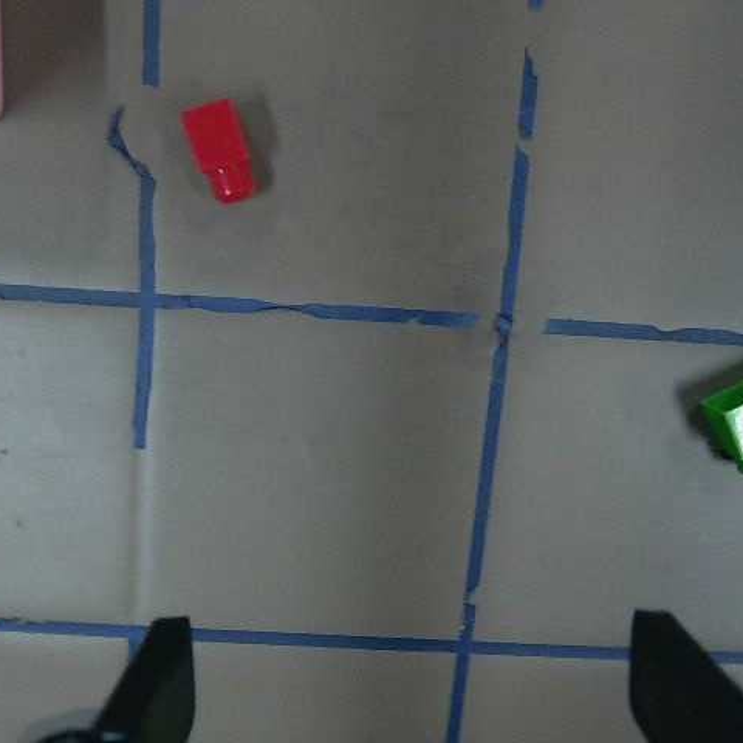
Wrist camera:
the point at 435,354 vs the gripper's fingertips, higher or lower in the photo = higher
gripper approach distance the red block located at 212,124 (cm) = 28.7
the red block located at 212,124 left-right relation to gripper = left
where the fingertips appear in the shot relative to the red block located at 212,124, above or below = below
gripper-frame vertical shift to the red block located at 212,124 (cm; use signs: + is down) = -17.4
